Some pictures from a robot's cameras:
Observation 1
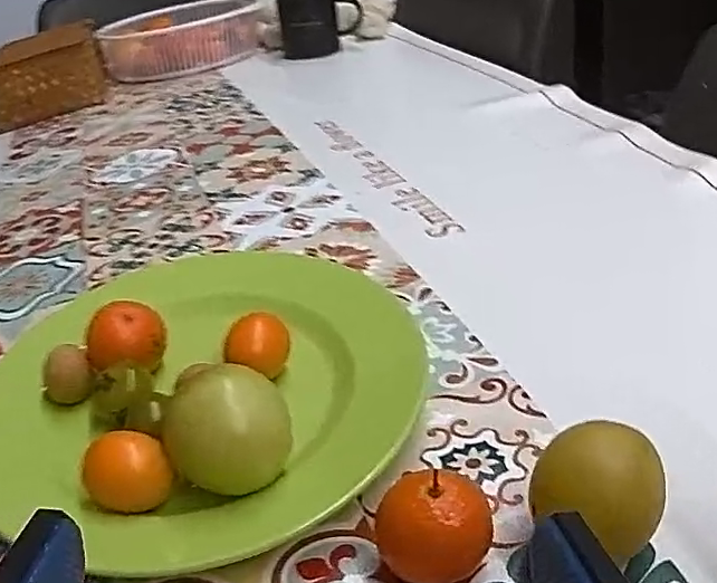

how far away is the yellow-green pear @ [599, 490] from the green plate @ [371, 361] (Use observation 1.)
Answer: 0.133 m
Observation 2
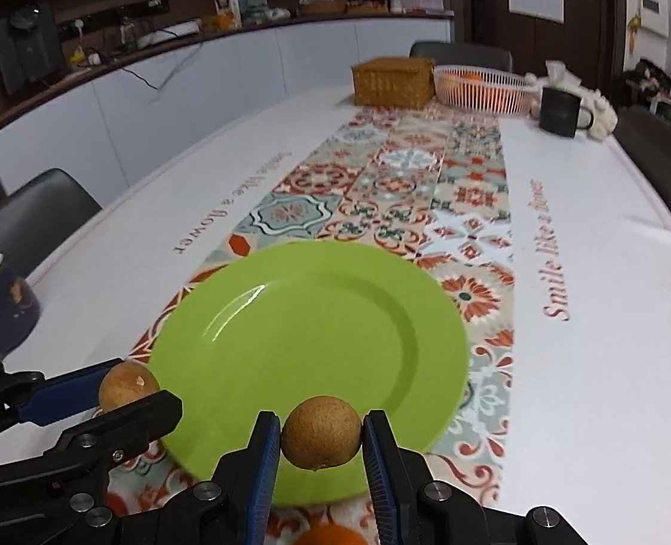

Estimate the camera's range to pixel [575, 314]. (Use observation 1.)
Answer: 0.354 m
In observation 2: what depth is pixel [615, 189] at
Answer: 0.448 m
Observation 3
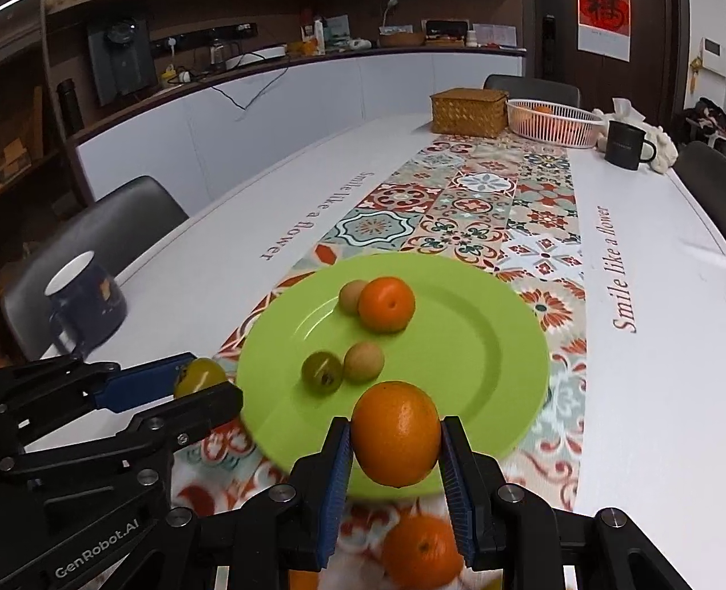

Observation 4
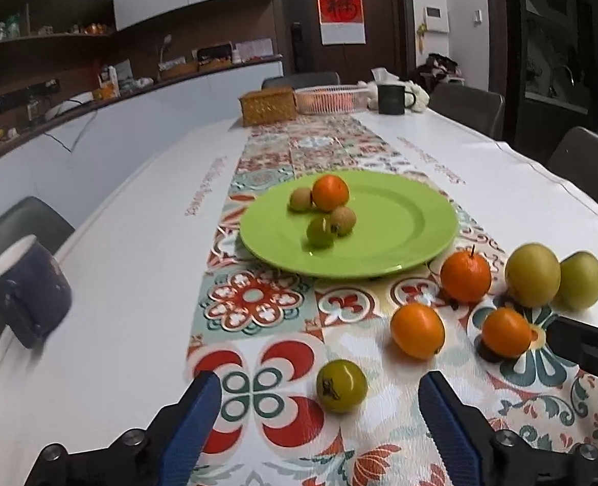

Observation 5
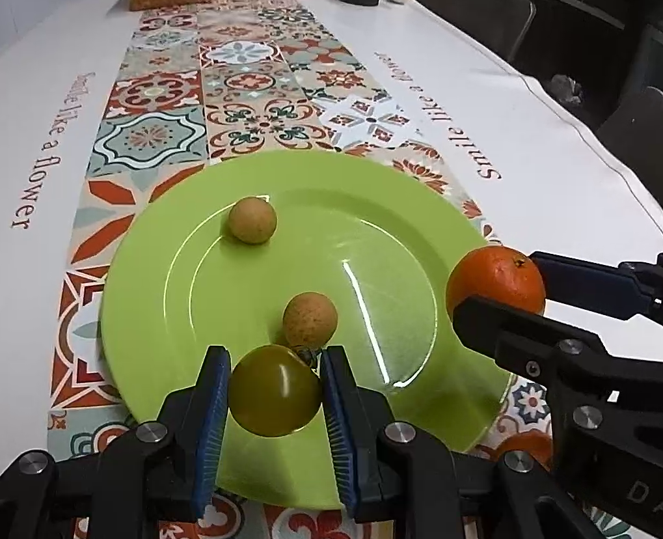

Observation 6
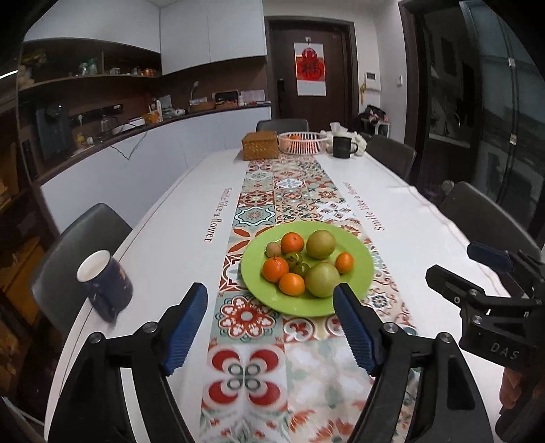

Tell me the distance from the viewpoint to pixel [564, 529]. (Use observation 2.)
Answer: 0.051 m
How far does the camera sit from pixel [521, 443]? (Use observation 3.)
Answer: 0.187 m
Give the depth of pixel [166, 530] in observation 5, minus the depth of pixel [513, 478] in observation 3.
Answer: -0.037 m
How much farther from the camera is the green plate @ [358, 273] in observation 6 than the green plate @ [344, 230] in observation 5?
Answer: 0.062 m
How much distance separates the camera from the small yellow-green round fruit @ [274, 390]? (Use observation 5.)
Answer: 0.105 m
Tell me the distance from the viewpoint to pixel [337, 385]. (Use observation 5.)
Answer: 0.100 m
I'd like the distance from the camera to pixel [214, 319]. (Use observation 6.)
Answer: 0.277 m
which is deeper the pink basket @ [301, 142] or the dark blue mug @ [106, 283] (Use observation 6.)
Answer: the pink basket
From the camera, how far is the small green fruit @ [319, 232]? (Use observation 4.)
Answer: 0.277 m
